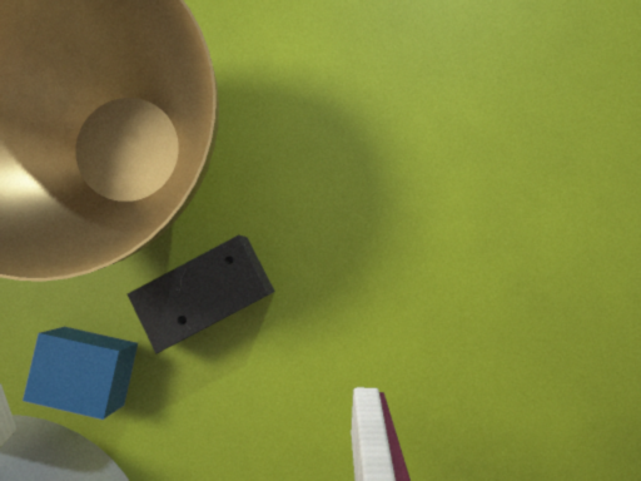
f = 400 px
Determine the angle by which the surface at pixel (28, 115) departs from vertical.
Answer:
41 deg.
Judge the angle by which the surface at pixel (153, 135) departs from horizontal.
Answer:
0 deg.
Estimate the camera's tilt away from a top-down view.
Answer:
3 deg.
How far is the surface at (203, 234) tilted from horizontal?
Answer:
0 deg.
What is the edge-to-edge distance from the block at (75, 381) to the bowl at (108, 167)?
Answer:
5 cm.
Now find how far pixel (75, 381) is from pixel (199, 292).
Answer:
7 cm.
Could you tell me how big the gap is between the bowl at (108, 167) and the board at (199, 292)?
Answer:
2 cm.
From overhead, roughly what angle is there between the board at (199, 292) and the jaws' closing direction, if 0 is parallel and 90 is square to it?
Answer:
28 deg.
